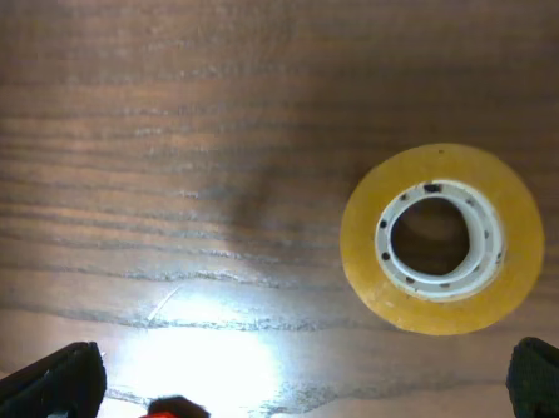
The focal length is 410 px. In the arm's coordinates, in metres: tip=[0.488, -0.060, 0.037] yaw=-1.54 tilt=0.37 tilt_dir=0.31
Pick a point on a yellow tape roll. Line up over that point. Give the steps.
Yellow tape roll: pixel (450, 304)
Where the gripper would land: (309, 313)
Error right in the picture ≈ 0.042 m
Error up in the picture ≈ 0.011 m
Picture right, in the arm's axes = (cos(yaw), sin(yaw)) = (cos(-1.54), sin(-1.54)) = (0.031, -1.000)
Picture up, in the arm's axes = (-sin(yaw), cos(yaw)) = (1.000, 0.031)
Move = error right × picture right + error up × picture up = 0.042 × (0.031, -1.000) + 0.011 × (1.000, 0.031) = (0.012, -0.042) m
Target = tip + move = (0.488, -0.060) + (0.012, -0.042) = (0.500, -0.102) m
Length of the move = √(0.012² + (-0.042)²) = 0.044 m
Lined up before the move (within 0.02 m)? 0.044 ≥ 0.02, so no
